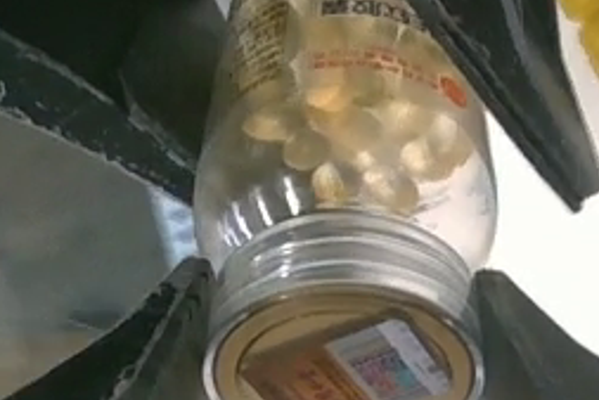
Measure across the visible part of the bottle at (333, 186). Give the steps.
True size ≈ 4.8 cm
Opposite edges: (197, 186), (493, 186)
Size in the image = 493 − 197 = 296 px
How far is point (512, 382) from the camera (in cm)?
10.2
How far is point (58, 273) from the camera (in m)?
0.510
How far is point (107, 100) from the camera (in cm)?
15.9
